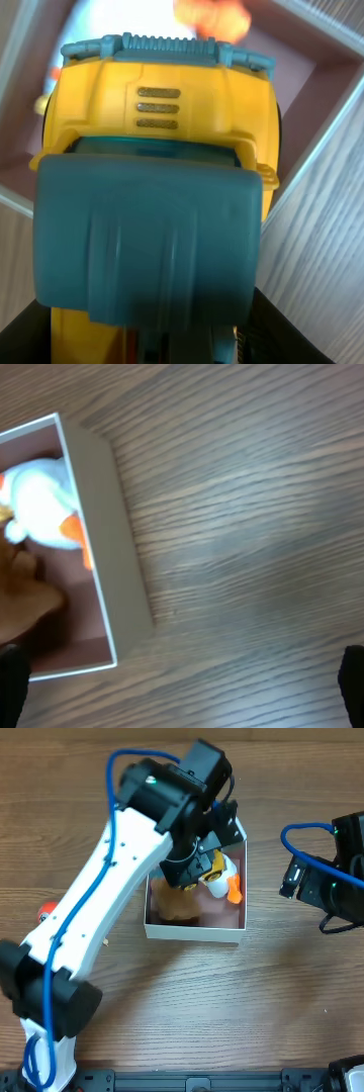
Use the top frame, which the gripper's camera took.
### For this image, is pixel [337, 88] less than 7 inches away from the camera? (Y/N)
N

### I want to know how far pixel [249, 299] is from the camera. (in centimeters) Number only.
6.4

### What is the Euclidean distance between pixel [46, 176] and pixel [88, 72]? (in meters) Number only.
0.027

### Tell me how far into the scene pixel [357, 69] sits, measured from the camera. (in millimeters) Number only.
197

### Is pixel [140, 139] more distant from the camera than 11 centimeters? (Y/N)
N

